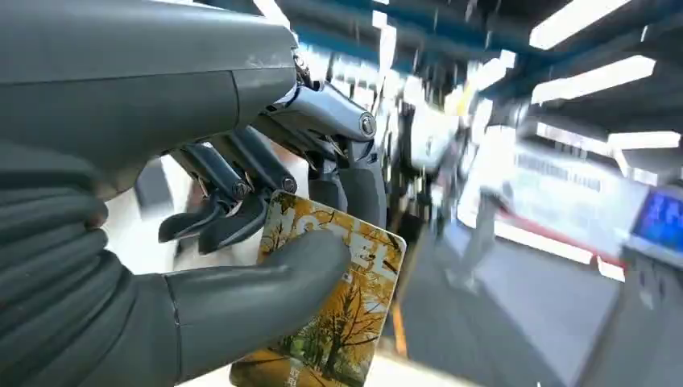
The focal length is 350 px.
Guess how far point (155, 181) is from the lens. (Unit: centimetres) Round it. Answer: 45 cm
